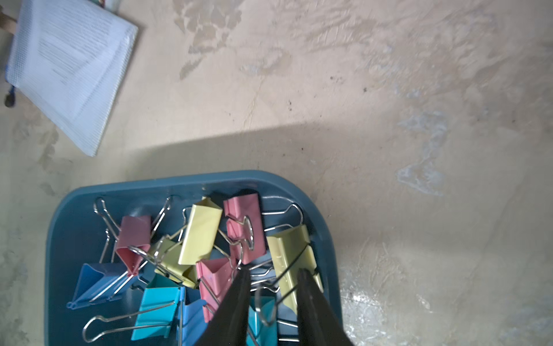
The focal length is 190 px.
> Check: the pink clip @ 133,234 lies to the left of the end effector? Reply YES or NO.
YES.
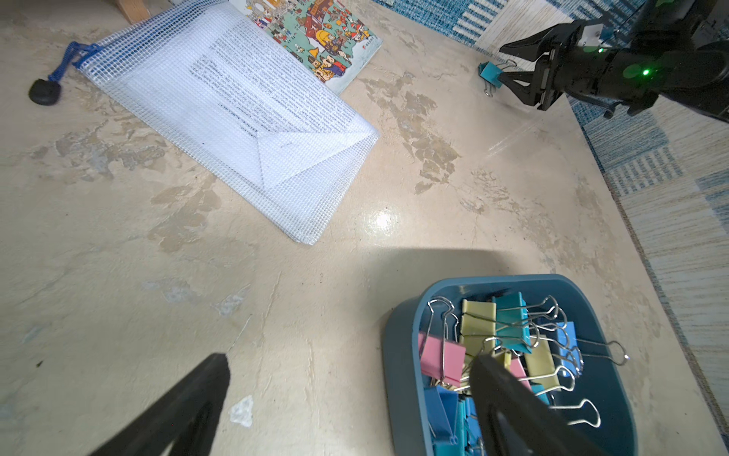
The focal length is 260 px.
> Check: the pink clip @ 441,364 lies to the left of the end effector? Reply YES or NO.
NO.
